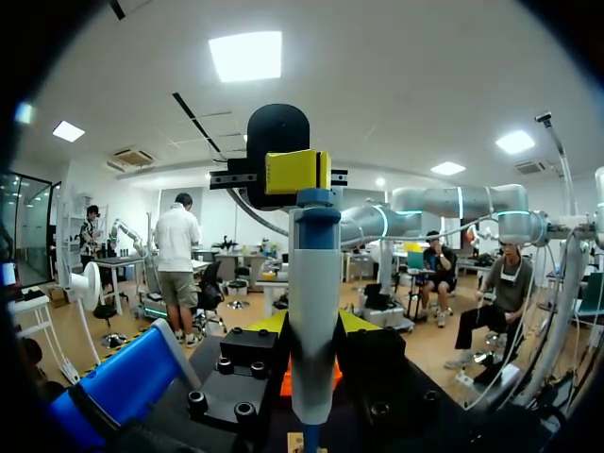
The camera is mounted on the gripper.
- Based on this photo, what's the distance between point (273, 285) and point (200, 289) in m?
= 1.23
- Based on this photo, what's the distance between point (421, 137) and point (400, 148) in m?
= 0.56
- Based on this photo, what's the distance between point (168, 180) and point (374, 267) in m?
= 5.79
